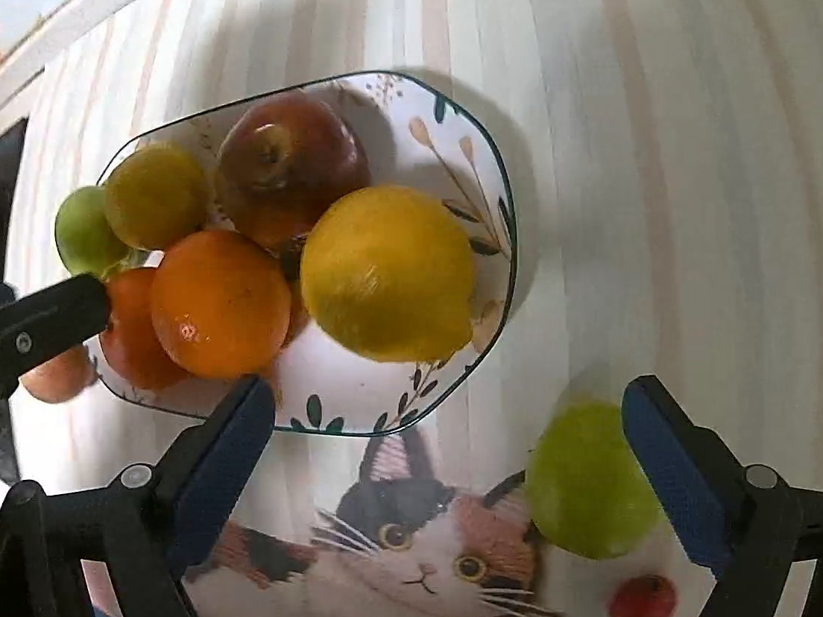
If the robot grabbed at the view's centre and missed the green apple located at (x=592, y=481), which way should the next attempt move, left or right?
right
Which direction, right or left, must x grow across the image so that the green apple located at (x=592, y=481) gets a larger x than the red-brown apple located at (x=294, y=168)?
right
